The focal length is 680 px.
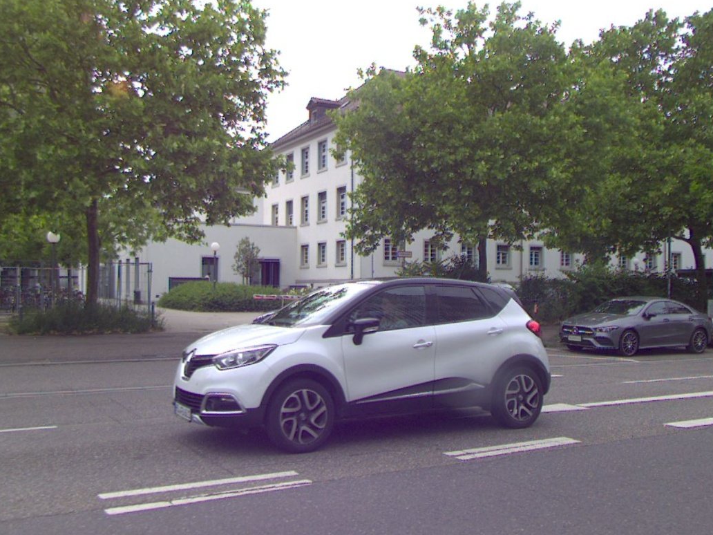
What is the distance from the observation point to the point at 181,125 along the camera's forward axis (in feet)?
51.4

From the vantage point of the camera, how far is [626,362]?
14.5 m

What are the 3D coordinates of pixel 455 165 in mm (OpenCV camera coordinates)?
(3475, -3471, 24609)

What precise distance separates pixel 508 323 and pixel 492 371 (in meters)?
0.55

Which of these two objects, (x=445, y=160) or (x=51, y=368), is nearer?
(x=51, y=368)

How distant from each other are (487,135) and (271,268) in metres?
32.9

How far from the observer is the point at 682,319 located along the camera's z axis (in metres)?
18.8

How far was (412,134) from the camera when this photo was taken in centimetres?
2550

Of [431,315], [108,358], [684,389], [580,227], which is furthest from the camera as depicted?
[580,227]

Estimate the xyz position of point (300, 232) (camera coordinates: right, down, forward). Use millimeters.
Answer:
(-3913, -2331, 46968)

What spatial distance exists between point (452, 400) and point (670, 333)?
1369cm

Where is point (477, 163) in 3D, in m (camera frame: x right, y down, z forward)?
(3.50, -2.92, 20.35)

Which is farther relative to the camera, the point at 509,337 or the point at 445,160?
the point at 445,160

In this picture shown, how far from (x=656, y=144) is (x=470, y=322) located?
26632mm

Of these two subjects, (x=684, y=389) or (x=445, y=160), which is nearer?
(x=684, y=389)

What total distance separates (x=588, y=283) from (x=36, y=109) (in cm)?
2192

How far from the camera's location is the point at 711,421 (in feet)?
24.7

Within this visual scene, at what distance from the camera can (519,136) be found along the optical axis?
2171 cm

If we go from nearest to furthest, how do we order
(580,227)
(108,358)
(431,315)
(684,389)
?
(431,315) < (684,389) < (108,358) < (580,227)

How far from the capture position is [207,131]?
620 inches

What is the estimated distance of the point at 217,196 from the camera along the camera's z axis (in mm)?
18696

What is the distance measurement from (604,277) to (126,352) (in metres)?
21.5

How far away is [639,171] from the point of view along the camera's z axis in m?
30.5
